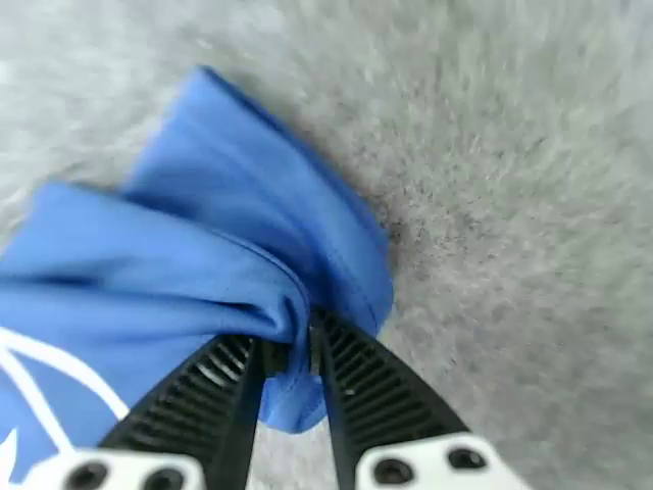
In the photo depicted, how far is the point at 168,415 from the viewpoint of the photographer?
8.6 centimetres

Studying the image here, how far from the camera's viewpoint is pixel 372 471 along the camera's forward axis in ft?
0.232

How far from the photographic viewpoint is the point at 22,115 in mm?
149

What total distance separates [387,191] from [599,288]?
2.83 inches

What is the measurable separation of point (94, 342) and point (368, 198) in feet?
0.320

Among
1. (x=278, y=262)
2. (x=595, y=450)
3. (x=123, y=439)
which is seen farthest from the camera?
(x=595, y=450)

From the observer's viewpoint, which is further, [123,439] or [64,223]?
[64,223]

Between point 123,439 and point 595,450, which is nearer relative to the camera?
point 123,439

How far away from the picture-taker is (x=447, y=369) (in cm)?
15.3

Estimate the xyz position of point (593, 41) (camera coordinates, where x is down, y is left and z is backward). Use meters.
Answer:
(-0.056, -0.078, -0.131)

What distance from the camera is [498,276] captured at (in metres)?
0.146

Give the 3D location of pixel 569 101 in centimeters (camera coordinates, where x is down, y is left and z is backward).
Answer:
(-4.0, -7.3, -13.4)

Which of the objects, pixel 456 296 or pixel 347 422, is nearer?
pixel 347 422

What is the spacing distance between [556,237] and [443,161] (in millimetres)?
41

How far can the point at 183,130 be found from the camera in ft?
0.446

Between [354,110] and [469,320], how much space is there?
75 millimetres

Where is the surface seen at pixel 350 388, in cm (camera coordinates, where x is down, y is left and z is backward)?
(2.9, -0.7, -9.3)

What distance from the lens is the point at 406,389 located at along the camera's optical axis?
0.091 m

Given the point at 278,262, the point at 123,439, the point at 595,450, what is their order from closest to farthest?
the point at 123,439 < the point at 278,262 < the point at 595,450

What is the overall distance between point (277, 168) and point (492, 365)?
0.093m

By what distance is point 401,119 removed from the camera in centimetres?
14.0

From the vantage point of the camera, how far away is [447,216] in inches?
5.67

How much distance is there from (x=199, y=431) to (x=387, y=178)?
9.1 centimetres
